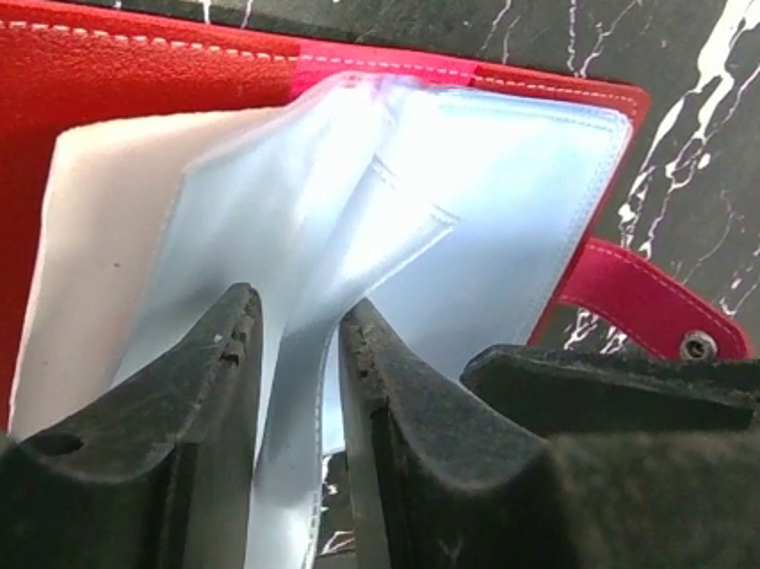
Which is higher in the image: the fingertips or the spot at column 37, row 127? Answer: the spot at column 37, row 127
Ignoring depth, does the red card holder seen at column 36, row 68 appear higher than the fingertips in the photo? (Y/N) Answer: Y
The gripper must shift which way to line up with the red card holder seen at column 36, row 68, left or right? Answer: left
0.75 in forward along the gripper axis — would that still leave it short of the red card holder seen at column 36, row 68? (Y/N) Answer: N
